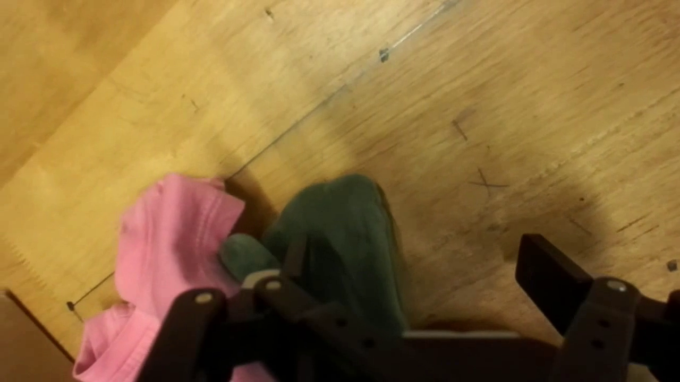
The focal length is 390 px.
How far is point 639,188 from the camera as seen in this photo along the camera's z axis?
0.156 metres

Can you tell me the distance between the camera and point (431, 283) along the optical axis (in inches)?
7.22

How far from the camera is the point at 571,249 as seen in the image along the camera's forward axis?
0.166 meters

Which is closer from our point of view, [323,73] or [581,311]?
[581,311]

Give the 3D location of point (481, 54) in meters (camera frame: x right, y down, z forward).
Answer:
(0.056, -0.056, 0.156)

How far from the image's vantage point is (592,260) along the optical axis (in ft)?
0.543

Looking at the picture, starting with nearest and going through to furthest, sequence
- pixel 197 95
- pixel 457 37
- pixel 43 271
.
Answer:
pixel 457 37, pixel 197 95, pixel 43 271

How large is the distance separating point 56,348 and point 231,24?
0.736 ft

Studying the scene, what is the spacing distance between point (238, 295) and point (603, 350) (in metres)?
0.093

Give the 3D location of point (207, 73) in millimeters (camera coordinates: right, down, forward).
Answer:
(-63, -56, 182)

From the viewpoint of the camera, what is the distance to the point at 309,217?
0.587 ft

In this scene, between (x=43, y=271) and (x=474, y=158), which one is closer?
(x=474, y=158)

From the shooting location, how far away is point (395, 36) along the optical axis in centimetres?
16.1

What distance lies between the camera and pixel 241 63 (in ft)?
0.583

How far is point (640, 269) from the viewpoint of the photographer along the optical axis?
0.162 m

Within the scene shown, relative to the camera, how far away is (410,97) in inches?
6.53

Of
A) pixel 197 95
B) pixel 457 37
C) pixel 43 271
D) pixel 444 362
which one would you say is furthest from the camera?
pixel 43 271

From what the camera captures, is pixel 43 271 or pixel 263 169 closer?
pixel 263 169

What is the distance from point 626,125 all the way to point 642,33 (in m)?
0.033

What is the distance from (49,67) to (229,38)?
0.332 ft

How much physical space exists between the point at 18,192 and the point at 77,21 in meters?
0.107

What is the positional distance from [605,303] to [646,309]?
2.0 centimetres

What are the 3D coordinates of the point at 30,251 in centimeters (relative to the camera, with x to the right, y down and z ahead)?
(-18.6, 3.5, 23.3)
